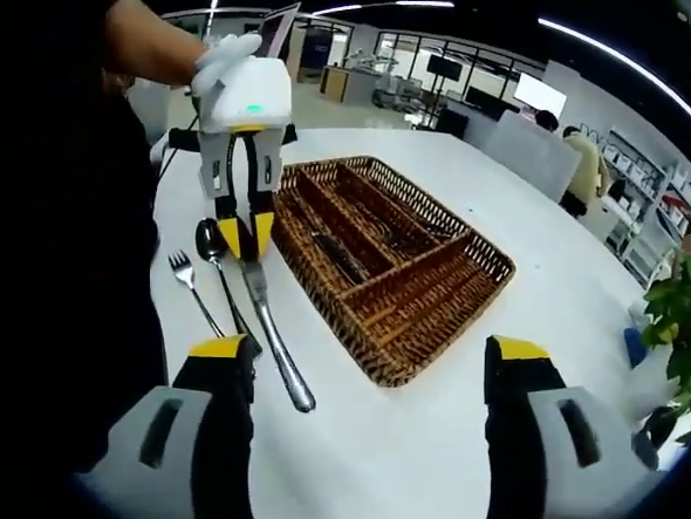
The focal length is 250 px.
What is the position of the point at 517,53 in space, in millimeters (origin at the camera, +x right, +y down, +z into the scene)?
(3302, -3951, 2634)

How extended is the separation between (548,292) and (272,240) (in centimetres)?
48.0

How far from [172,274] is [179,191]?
0.204 m

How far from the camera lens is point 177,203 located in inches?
13.80

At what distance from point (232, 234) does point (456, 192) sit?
0.509m

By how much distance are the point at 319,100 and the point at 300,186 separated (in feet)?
16.370

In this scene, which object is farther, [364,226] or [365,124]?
[365,124]

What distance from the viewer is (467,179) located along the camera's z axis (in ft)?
2.034

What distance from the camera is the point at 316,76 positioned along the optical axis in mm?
4828

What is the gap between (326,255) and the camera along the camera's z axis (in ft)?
1.055

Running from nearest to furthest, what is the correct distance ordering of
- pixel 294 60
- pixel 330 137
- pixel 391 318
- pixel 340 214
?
pixel 391 318 → pixel 340 214 → pixel 330 137 → pixel 294 60

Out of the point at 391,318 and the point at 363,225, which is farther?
the point at 363,225

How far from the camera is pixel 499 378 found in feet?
0.242

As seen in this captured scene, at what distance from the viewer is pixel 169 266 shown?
0.870 feet

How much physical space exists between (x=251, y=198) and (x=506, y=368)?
247 mm

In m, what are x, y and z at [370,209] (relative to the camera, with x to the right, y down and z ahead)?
(0.042, -0.084, 0.404)

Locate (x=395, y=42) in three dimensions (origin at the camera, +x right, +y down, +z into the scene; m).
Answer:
(1.081, -5.070, 4.087)

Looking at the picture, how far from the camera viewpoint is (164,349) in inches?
7.64

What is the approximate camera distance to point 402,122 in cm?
397.6

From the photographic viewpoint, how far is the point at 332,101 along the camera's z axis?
14.145 feet

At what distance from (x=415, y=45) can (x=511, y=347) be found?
6587 millimetres

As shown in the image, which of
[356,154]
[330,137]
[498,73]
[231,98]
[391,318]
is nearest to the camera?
[231,98]

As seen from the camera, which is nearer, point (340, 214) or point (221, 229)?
point (221, 229)
